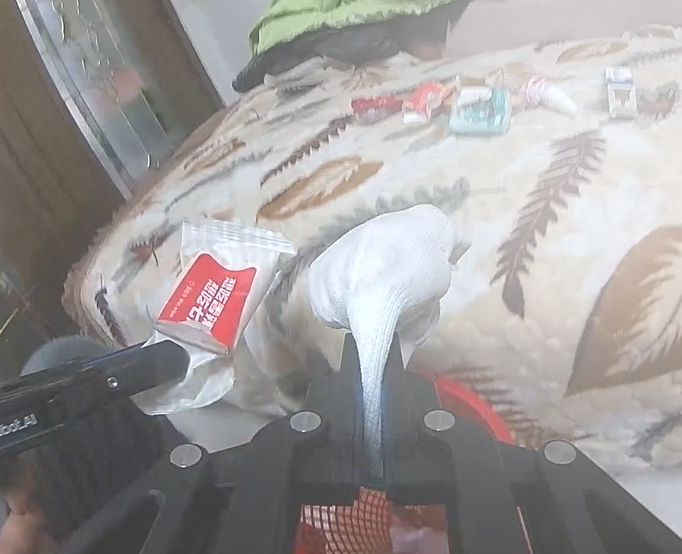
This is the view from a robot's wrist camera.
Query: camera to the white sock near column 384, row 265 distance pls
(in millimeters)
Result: 128 millimeters.
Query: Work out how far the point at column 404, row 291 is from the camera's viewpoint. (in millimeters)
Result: 122 millimeters.
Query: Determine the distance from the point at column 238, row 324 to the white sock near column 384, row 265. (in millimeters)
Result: 92 millimeters.
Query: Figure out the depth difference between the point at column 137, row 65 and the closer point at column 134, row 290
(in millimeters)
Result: 587 millimeters.
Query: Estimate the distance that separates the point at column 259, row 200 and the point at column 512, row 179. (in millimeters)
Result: 310 millimeters.
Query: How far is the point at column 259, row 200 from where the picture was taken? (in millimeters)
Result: 484 millimeters.
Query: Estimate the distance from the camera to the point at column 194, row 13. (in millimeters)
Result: 1199 millimeters.
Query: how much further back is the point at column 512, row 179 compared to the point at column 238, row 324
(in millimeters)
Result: 126 millimeters.
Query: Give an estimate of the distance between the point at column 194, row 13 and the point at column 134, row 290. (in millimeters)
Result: 1303 millimeters.
